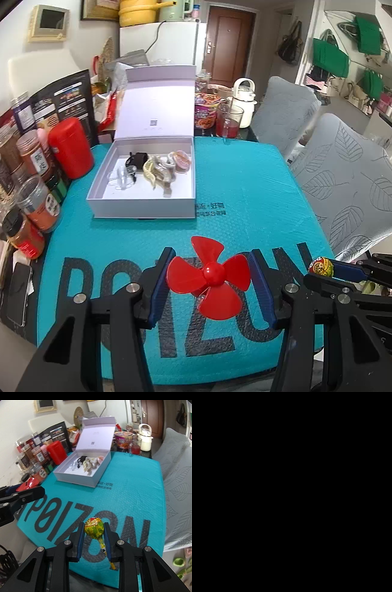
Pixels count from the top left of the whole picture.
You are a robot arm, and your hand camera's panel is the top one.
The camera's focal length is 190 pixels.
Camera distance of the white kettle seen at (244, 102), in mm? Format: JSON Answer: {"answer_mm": 587}
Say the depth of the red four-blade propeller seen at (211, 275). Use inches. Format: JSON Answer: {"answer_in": 3.7}
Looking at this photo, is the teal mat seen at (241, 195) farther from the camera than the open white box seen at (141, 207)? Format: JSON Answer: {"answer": true}
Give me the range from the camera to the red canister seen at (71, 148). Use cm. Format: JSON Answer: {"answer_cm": 38.3}
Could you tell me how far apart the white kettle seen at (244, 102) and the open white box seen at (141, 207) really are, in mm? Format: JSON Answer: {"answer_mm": 511}
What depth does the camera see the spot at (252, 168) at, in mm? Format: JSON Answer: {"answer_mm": 490}
